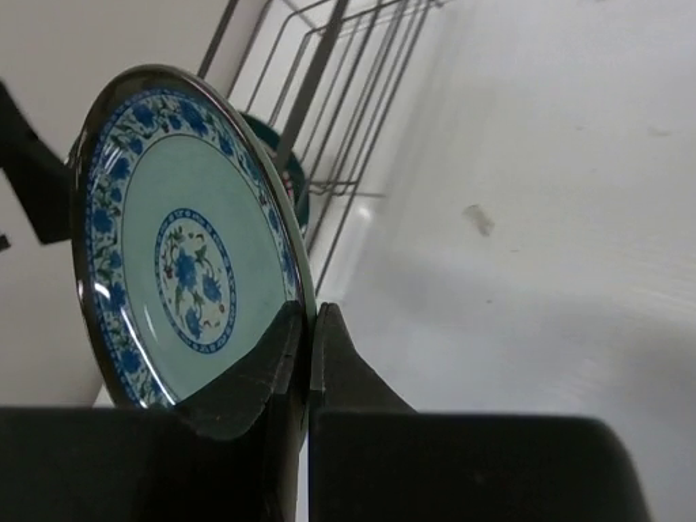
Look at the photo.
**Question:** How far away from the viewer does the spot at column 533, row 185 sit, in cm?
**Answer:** Estimated at 33.8 cm.

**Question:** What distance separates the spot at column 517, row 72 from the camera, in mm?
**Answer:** Its depth is about 382 mm.

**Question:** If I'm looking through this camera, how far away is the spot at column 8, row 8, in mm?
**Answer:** Somewhere near 633 mm.

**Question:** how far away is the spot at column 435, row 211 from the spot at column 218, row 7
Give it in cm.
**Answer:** roughly 57.8 cm

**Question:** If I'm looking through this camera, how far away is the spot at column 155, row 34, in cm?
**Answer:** 73.8 cm from the camera.

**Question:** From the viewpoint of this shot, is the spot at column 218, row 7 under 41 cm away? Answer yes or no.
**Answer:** no

